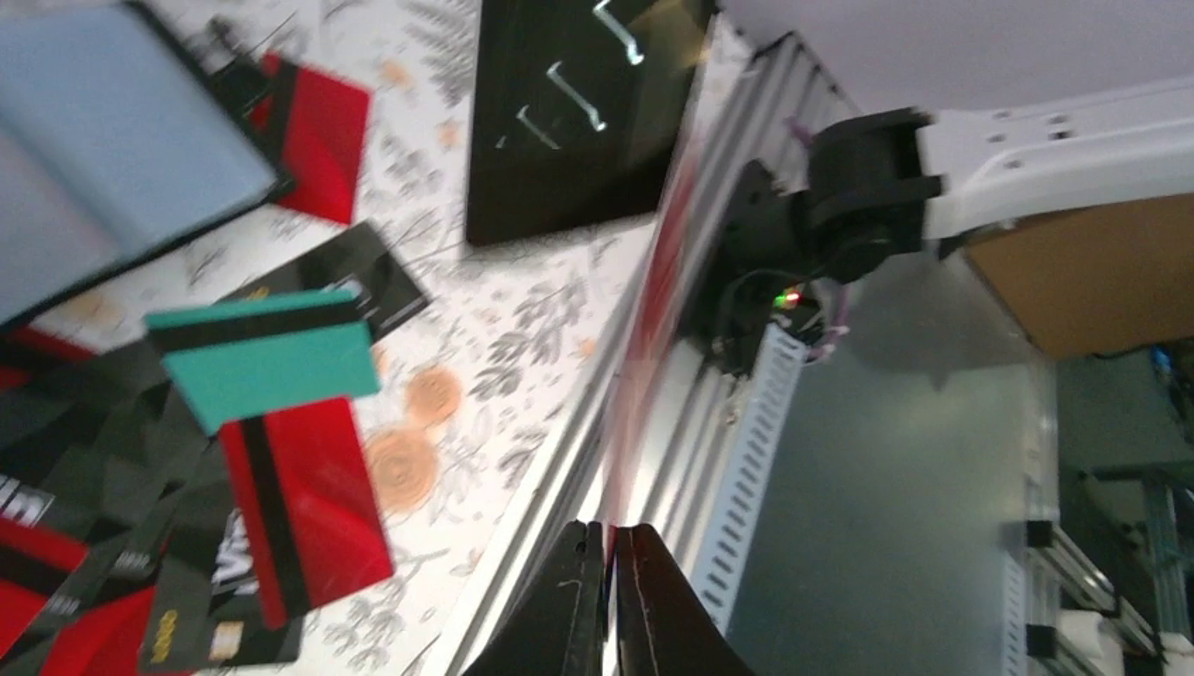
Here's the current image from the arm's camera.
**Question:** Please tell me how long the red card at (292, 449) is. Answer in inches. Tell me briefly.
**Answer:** Maybe 3.3 in.

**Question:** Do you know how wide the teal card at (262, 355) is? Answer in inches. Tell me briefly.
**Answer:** Looks like 2.0 in.

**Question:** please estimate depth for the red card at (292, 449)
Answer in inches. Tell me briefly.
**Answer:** Roughly 10.3 in.

